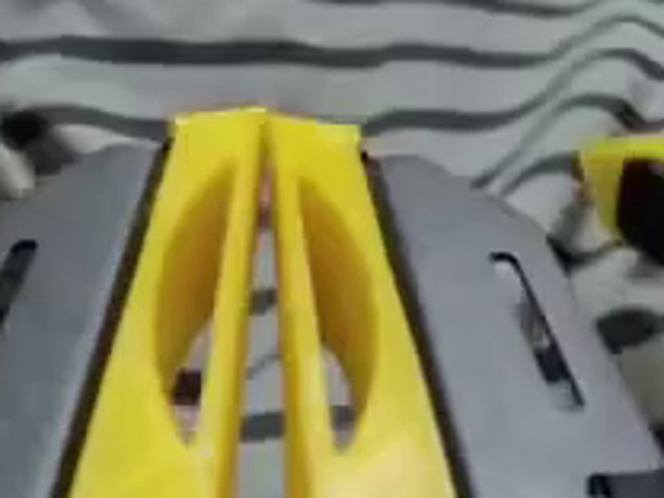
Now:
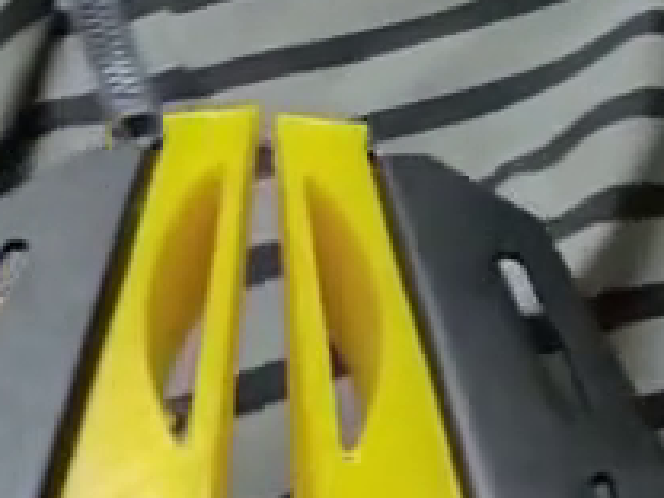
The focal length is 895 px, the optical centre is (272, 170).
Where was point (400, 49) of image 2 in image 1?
out of view
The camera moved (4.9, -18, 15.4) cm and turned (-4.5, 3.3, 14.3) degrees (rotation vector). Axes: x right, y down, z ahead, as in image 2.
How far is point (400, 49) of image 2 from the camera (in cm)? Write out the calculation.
Match in image 1: out of view, so can't triangulate
Estimated depth ≈ 35.5 cm
